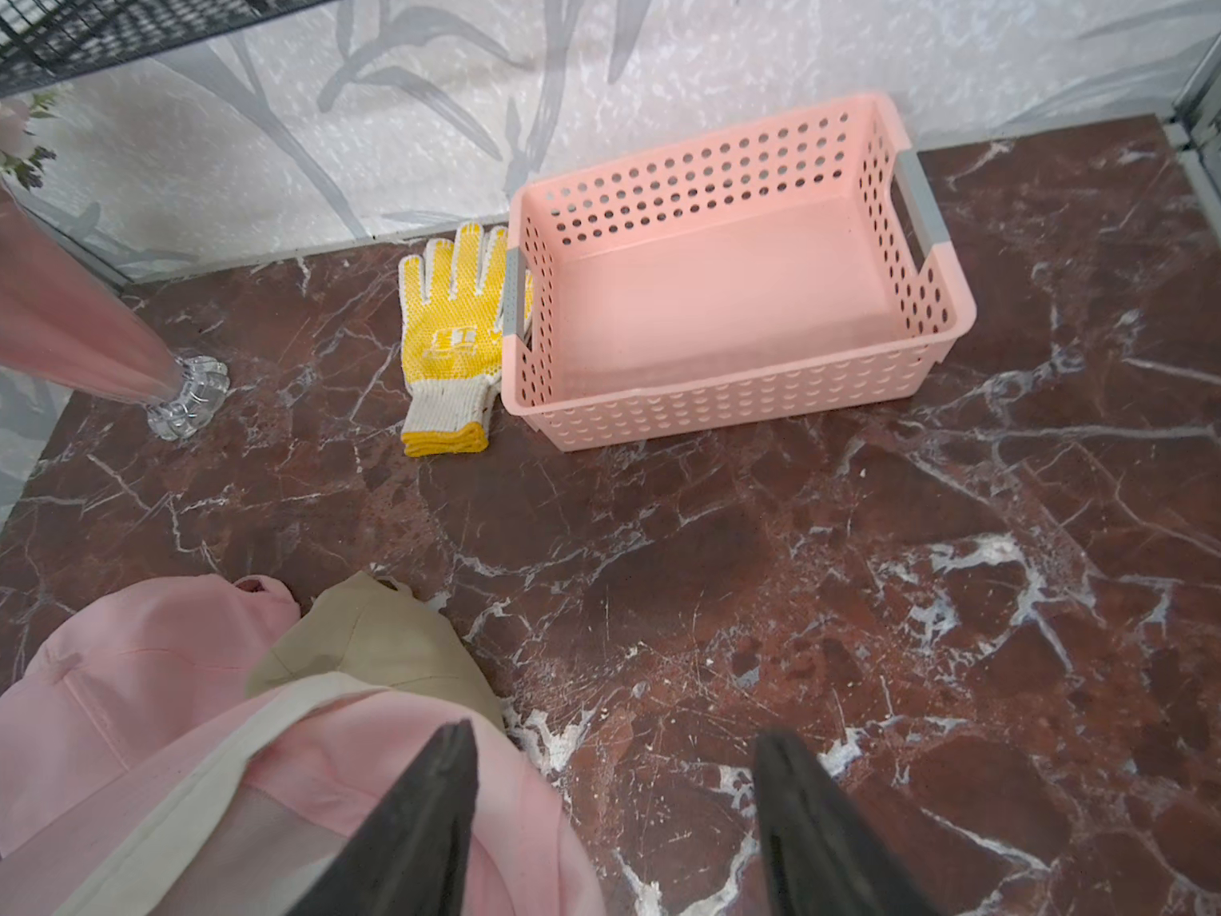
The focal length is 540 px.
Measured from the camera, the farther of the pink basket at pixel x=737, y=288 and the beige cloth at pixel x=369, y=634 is the pink basket.
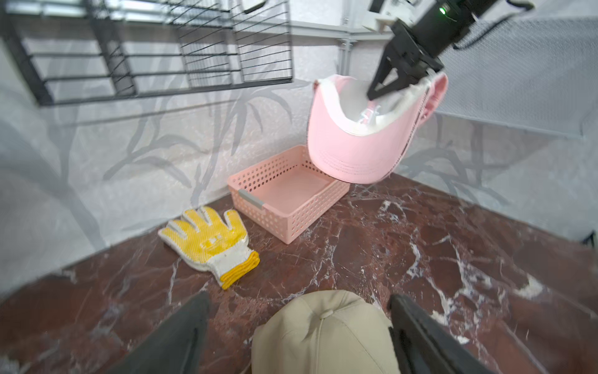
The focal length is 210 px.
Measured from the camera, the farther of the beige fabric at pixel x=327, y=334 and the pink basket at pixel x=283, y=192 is the pink basket.
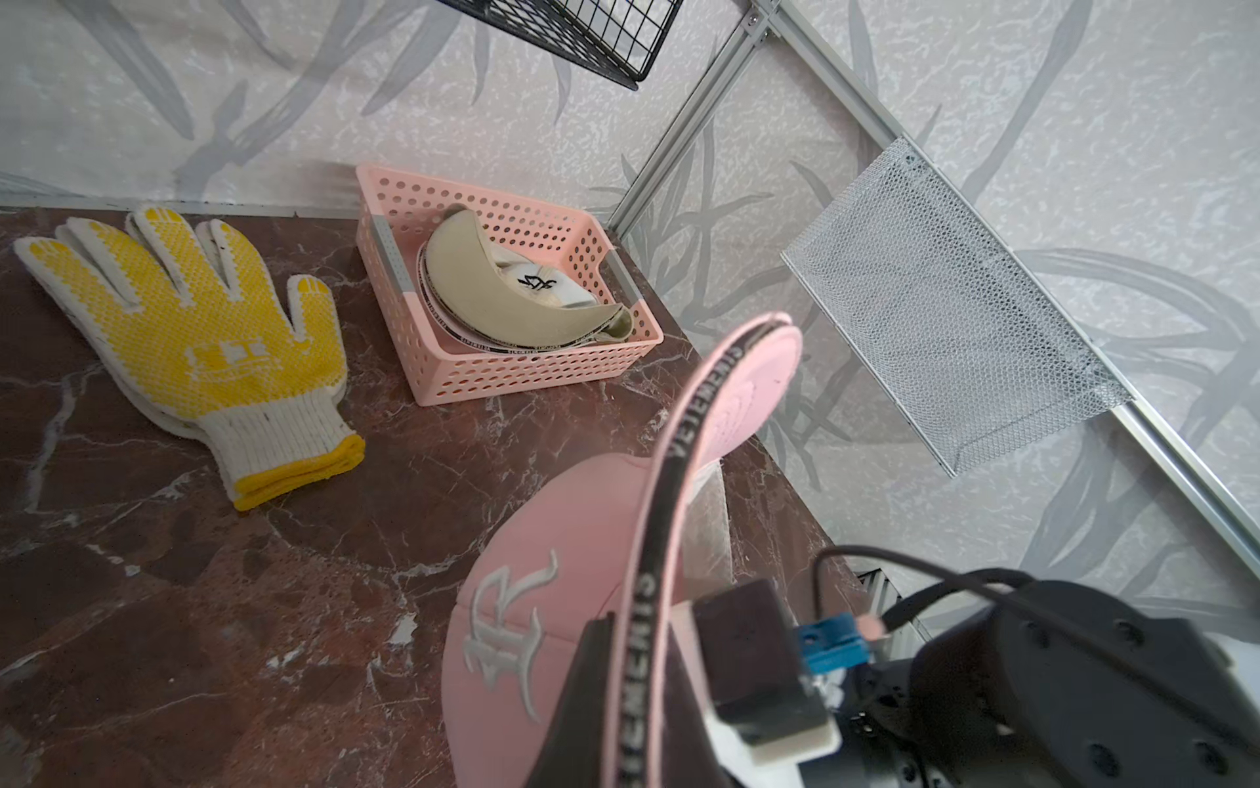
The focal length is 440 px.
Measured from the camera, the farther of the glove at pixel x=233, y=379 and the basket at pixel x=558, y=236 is the basket.
